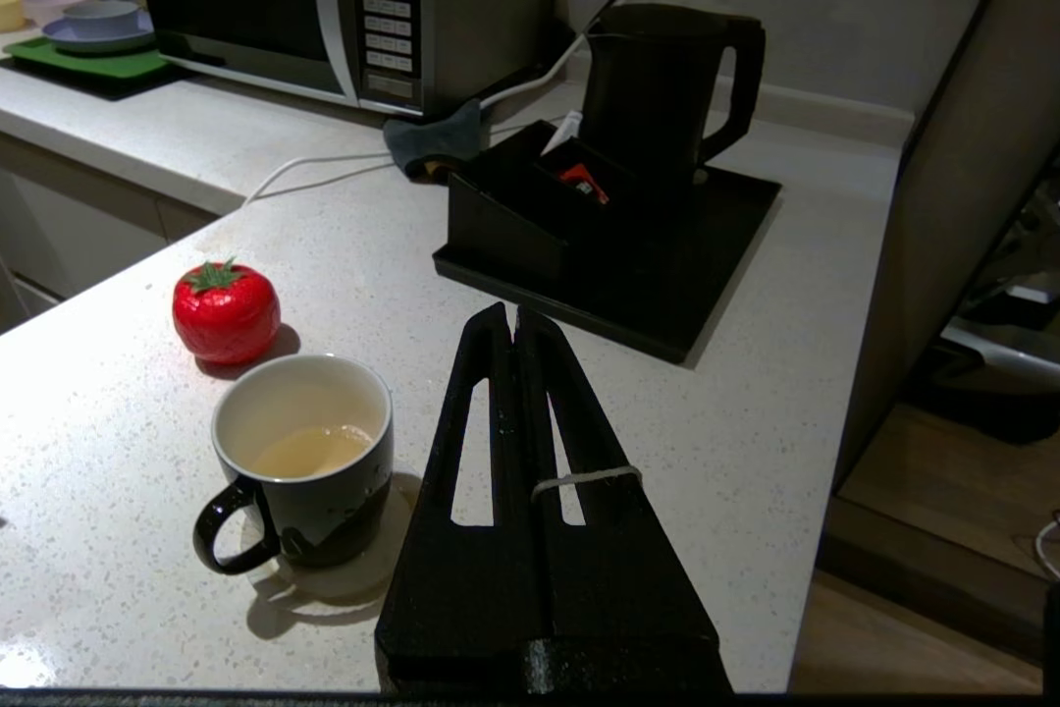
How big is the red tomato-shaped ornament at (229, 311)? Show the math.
True size ≈ 7.4 cm
Endpoints: (173, 321), (278, 303)
Apparent size = √((278 − 173)² + (321 − 303)²) = 107 px
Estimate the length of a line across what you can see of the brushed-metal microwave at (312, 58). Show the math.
True size ≈ 55.5 cm
Endpoints: (167, 58), (540, 58)
Apparent size = 540 − 167 = 373 px
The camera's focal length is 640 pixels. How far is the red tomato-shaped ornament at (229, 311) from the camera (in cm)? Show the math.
Depth = focal length × true size ÷ apparent size = 640 × 7.4 ÷ 107 = 44.3 cm
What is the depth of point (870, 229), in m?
0.682
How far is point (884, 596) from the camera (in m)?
1.212
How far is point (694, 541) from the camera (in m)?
0.384
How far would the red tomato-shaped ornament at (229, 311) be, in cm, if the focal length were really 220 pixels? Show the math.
Depth = focal length × true size ÷ apparent size = 220 × 7.4 ÷ 107 = 15.2 cm
